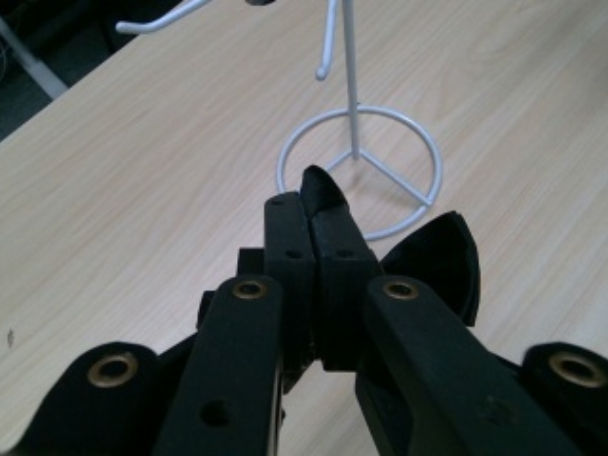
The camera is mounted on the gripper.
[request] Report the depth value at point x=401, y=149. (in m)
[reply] 0.361 meters
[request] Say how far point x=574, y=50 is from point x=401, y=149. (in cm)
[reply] 18.9 centimeters
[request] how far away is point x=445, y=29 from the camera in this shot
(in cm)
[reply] 42.1 centimeters
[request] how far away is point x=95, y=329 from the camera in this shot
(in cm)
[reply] 31.9 centimeters
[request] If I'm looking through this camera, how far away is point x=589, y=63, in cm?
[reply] 38.2 centimeters
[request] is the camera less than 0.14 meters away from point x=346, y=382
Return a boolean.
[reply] false
